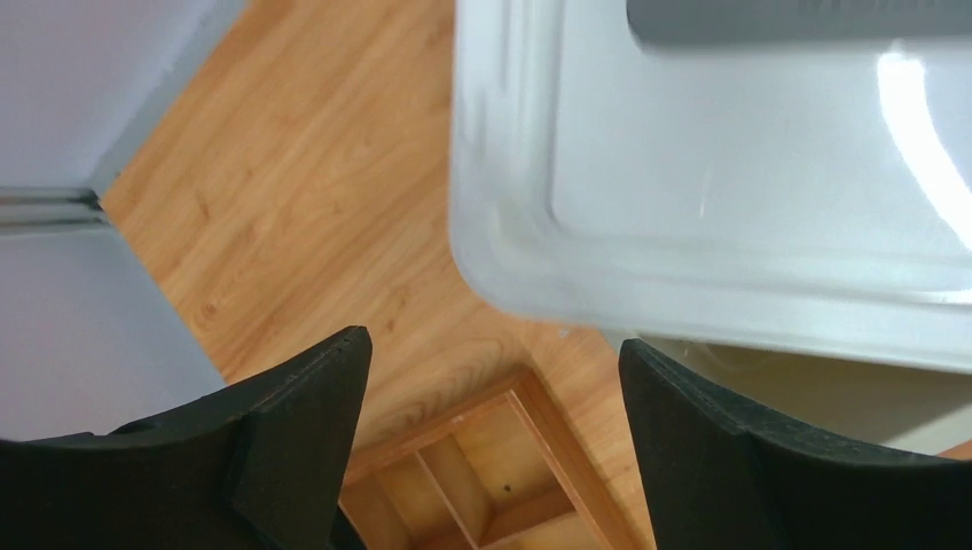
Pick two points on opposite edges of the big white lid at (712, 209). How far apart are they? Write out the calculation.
Physical span ≈ 9.6 cm
Opposite edges: (698, 338), (730, 47)
Span in the image = √((730 − 698)² + (338 − 47)²) = 293 px
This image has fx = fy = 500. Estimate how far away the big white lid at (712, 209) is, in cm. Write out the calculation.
Distance = focal length × physical span / span in the image = 500 × 9.6 / 293 = 16.4 cm
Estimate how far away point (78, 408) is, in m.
0.39
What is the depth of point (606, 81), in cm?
16.8
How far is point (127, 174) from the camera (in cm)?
44.4
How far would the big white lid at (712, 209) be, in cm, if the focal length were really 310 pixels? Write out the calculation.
Distance = focal length × physical span / span in the image = 310 × 9.6 / 293 = 10.2 cm
